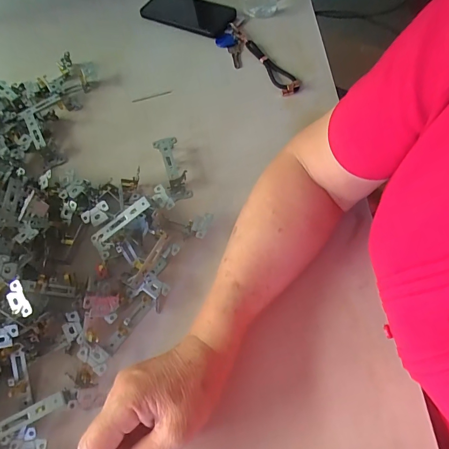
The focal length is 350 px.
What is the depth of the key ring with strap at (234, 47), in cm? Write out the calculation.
Opposite edges: (222, 34), (291, 94)
Actual size ≈ 14.7 cm
Size in the image = √((291 - 222)² + (94 - 34)²) = 91 px
Depth = focal length × actual size / size in the image = 350 × 14.7 / 91 = 56.5 cm
